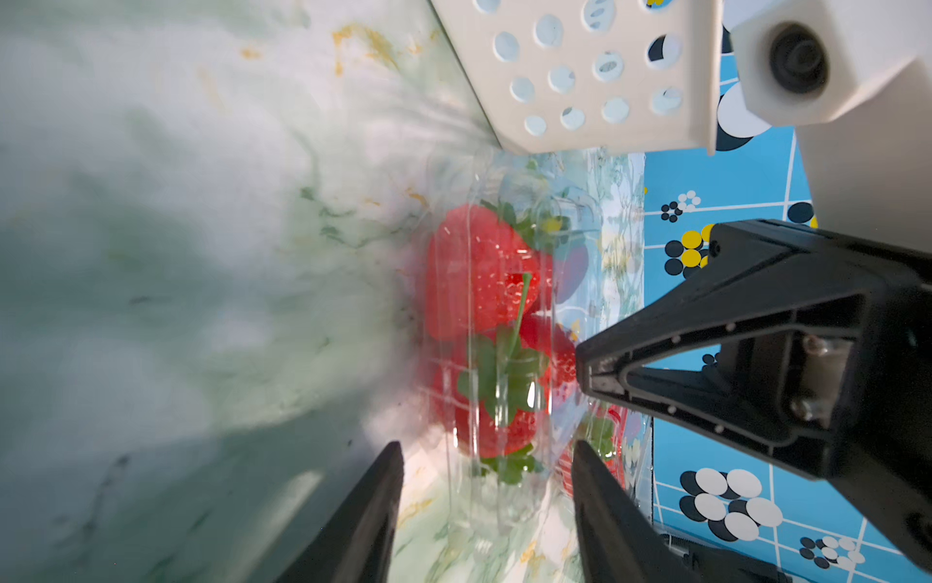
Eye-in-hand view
How far left/right, up/down and in/out from the fingertips is the white perforated plastic basket located at (x=587, y=74)? Answer in cm.
3.6 cm to the right, 9.5 cm up, 6.5 cm forward
How far does the hand need to go straight ahead to be even with the strawberry located at (x=480, y=258)? Answer in cm.
3.2 cm
For the fingers to point straight at the strawberry located at (x=480, y=258), how much horizontal and vertical travel is needed? Answer in cm.
0.0 cm to the right, 4.6 cm up
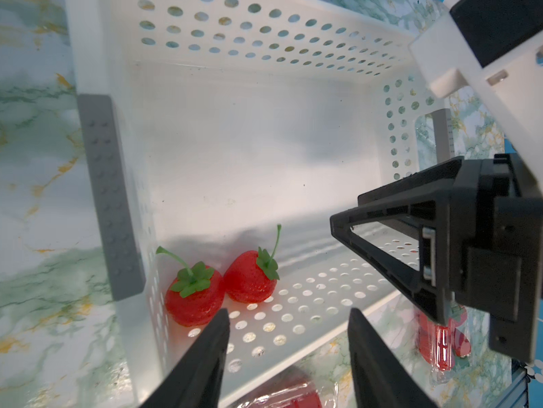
How far left/right, up/down and in/out from the fingertips is the white perforated plastic basket located at (x=270, y=99)? Answer in cm.
1.3 cm to the left, 6.2 cm up, 18.1 cm forward
How far does the hand need to go straight ahead to be even with the strawberry located at (x=251, y=276)? Answer in cm.
7.4 cm
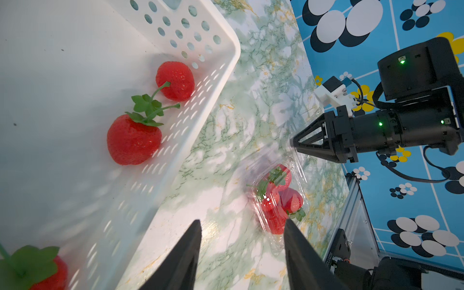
How far left/right, up/down and in/out from the fingertips is the strawberry located at (x=174, y=73)? Answer in cm.
6.8 cm to the left, 6.7 cm up, 11.9 cm forward
How far does the hand need to go straight ahead to be even with the white basket located at (x=89, y=250)? Answer in cm.
1.1 cm
